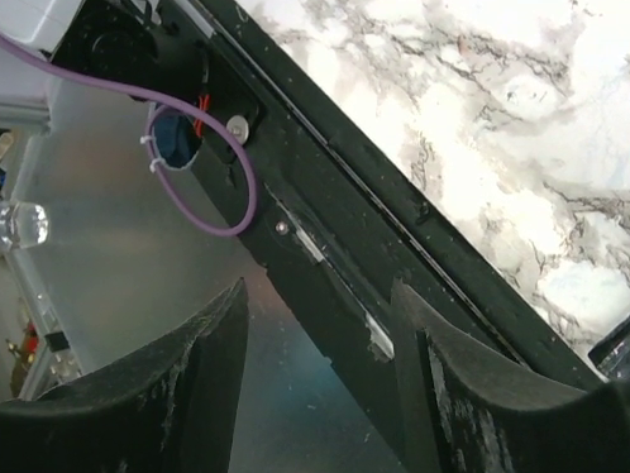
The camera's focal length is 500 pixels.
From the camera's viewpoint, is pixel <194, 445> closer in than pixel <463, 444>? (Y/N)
N
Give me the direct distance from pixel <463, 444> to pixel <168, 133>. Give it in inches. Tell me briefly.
Around 20.4 inches, point to point.
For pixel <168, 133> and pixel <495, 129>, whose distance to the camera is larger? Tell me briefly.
Pixel <168, 133> sits farther back.
